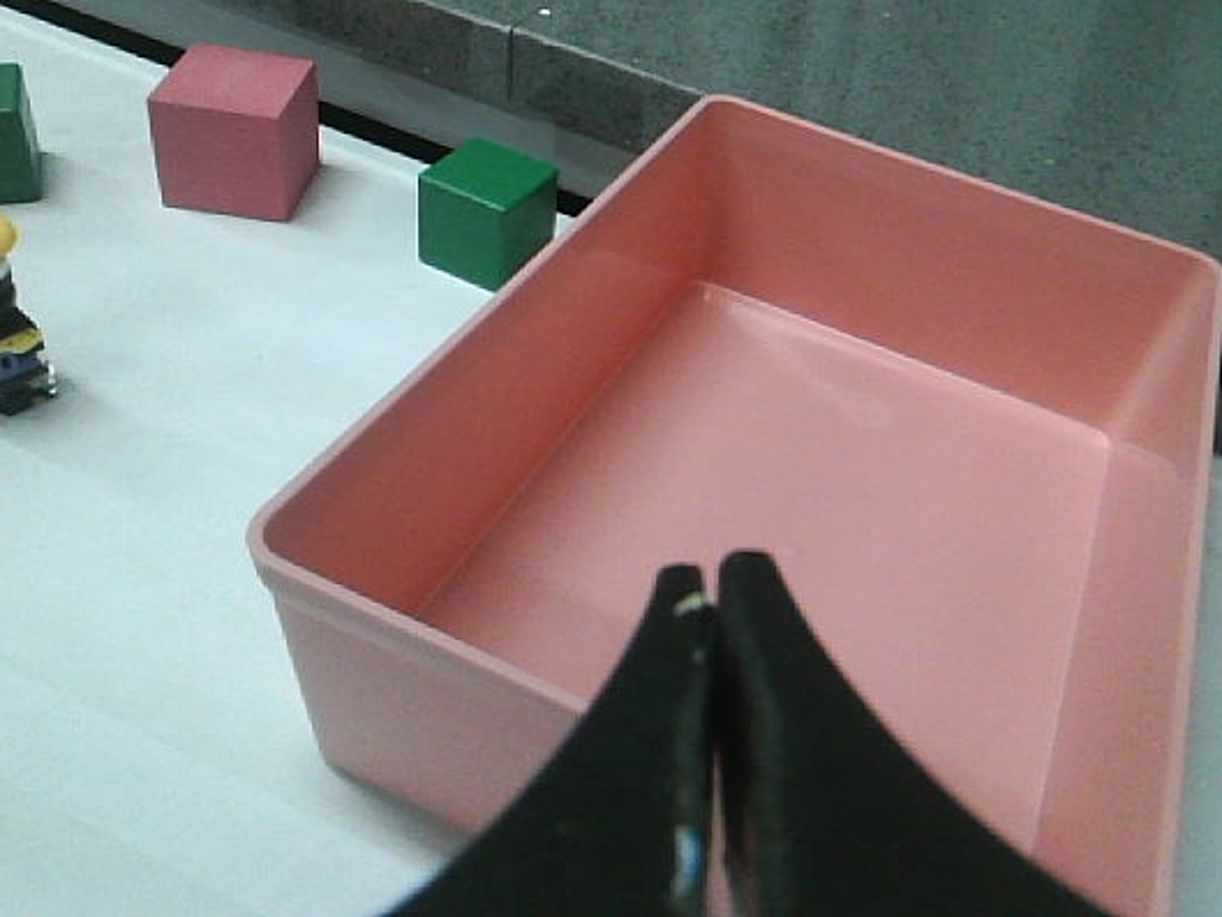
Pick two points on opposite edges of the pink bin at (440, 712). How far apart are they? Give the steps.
True size ≈ 25.7 cm
Opposite edges: (349, 434), (1201, 542)
Size in pixels = √((1201 - 349)² + (542 - 434)²) = 859 px
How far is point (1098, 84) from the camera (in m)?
0.638
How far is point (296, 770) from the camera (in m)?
0.351
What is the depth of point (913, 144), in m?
0.542
